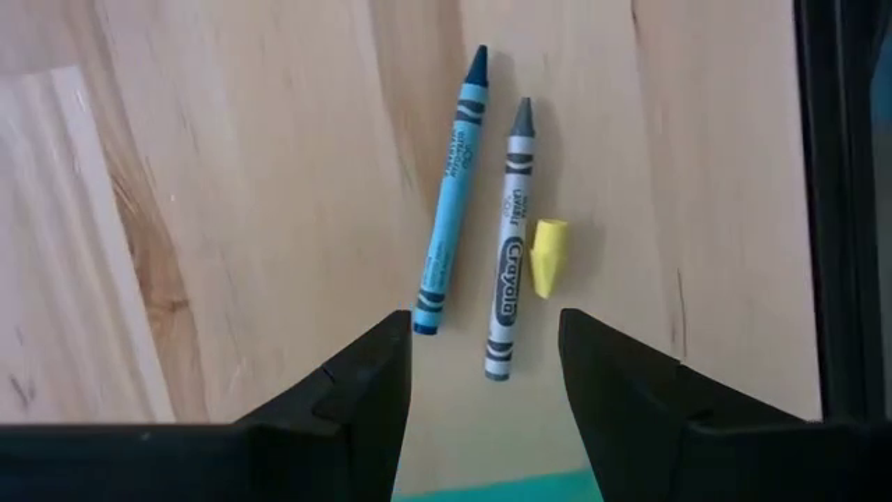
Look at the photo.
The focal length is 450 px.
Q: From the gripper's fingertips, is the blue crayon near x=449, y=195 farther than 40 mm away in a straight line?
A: Yep
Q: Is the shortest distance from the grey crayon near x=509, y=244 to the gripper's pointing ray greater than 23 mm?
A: Nope
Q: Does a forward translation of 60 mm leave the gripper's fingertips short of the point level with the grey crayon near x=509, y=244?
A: Nope
